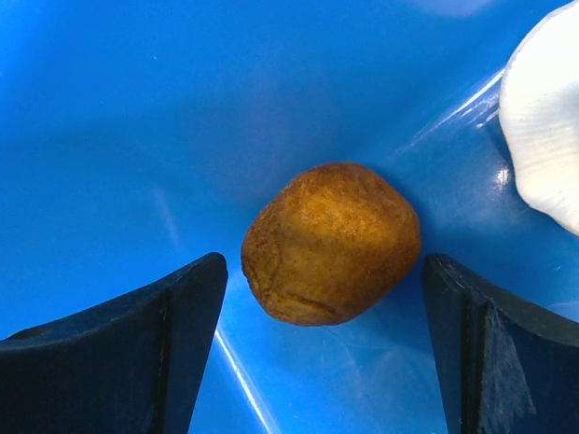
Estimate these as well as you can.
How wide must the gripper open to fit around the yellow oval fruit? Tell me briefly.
Best guess: 2.4 inches.
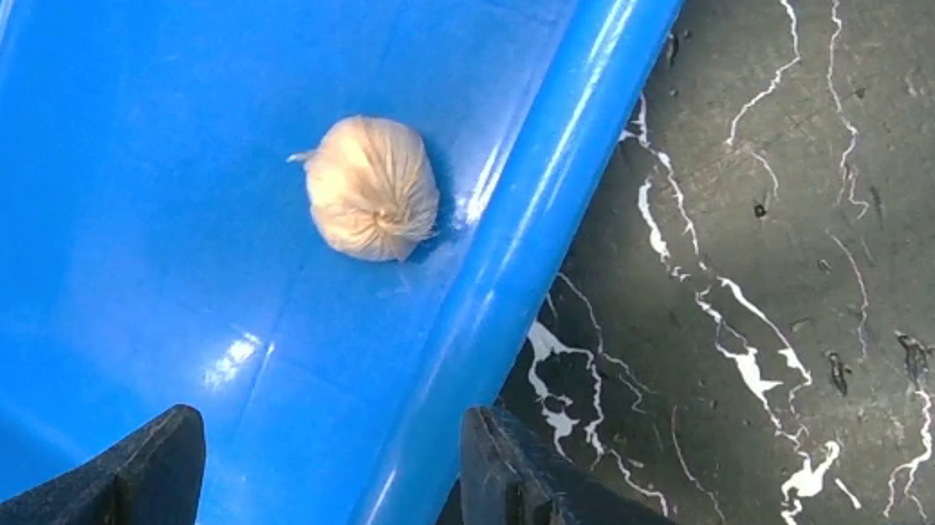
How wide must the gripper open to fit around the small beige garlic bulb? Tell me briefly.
Best guess: 1.7 inches.
